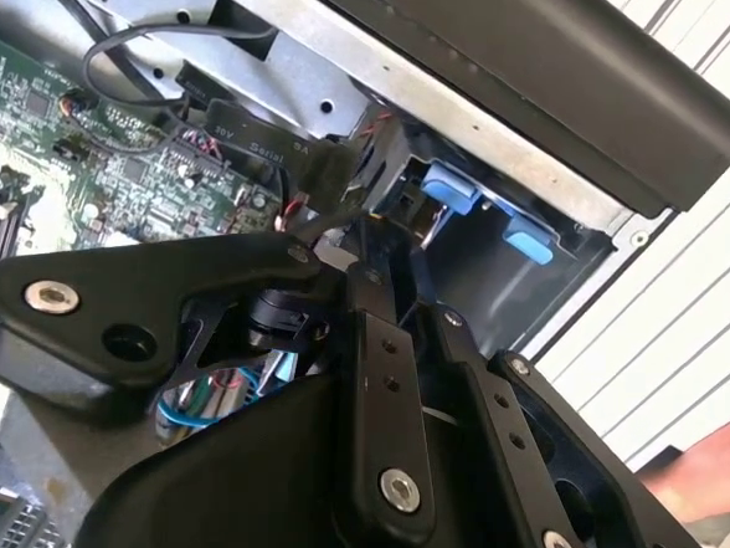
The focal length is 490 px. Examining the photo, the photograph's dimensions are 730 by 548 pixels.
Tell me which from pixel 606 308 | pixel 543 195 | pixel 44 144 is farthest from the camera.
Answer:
pixel 606 308

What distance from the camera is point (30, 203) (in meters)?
0.298

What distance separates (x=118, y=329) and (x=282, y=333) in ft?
0.148

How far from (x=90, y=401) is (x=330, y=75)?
15.7 cm

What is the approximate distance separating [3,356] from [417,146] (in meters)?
0.117

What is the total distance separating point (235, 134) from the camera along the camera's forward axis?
9.7 centimetres

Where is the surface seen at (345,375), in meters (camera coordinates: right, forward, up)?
(-0.003, 0.088, -0.018)

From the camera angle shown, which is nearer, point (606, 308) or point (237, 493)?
point (237, 493)

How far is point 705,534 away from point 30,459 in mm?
1068

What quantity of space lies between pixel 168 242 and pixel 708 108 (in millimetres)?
139

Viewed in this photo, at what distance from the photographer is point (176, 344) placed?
0.243 ft

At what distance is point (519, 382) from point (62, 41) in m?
0.296

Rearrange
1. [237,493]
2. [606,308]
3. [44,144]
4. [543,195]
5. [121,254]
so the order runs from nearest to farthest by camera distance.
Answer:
[237,493] < [121,254] < [543,195] < [44,144] < [606,308]

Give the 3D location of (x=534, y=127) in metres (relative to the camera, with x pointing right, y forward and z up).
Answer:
(0.045, 0.129, 0.039)

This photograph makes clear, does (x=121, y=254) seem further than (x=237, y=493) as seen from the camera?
Yes

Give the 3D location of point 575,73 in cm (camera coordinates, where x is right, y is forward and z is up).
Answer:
(5.3, 12.2, 5.0)

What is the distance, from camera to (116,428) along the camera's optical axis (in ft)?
0.225

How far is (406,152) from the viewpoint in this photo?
0.150m

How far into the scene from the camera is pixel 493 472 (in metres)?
0.077

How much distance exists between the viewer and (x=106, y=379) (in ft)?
0.211

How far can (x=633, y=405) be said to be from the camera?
386mm

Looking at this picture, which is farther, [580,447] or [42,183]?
[42,183]

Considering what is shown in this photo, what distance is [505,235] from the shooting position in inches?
6.09
